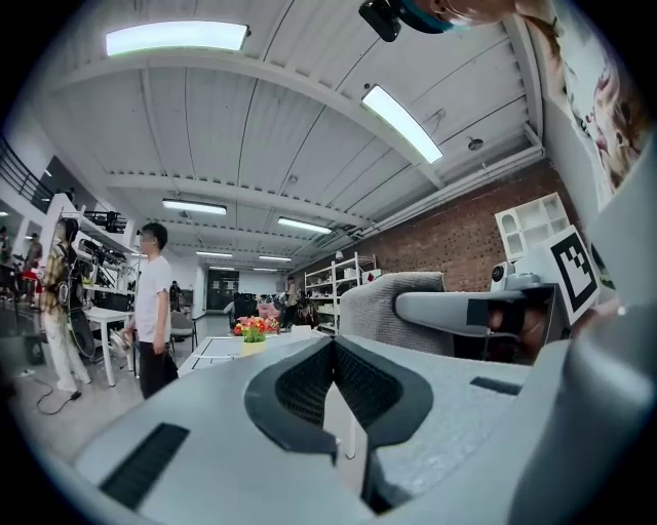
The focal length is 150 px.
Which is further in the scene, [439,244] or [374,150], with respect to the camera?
[439,244]

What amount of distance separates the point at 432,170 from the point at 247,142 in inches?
109.40

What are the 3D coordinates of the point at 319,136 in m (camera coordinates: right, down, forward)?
(-0.138, -1.585, 1.678)

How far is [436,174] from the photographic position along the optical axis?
215.5 cm

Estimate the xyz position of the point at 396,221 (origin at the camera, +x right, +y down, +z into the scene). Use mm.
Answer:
(1477, -861, 3267)

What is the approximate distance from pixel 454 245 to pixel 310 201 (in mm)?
2917

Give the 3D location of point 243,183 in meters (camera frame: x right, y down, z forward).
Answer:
(-1.527, -1.368, 2.368)

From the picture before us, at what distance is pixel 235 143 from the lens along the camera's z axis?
5.165ft

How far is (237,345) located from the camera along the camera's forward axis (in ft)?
2.611

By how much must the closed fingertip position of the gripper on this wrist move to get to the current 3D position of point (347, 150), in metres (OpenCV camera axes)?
(0.229, -1.605, 1.799)

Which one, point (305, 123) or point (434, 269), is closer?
point (305, 123)

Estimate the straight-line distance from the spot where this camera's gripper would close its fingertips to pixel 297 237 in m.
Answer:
5.138

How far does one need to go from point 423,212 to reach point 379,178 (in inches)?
48.50

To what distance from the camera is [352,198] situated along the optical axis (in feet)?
10.075

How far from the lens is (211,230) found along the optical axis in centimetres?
380.0

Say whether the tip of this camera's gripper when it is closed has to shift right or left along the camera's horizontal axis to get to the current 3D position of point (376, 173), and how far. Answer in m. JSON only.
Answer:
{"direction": "right", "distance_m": 0.760}

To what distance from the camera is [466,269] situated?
7.102 feet

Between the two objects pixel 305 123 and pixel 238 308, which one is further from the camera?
pixel 238 308

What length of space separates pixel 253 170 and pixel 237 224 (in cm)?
217.3

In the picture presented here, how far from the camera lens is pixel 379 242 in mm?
3917

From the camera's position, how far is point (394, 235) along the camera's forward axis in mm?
3516

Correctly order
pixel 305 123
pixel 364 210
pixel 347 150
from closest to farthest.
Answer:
pixel 305 123 → pixel 347 150 → pixel 364 210

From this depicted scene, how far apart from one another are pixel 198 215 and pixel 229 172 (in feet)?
6.518

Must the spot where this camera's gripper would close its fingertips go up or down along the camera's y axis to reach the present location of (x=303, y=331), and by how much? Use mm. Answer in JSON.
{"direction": "down", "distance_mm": 429}

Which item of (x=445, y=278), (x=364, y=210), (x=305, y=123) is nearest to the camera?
(x=305, y=123)

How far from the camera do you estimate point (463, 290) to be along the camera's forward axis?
217.3cm

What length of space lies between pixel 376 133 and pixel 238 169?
206.6cm
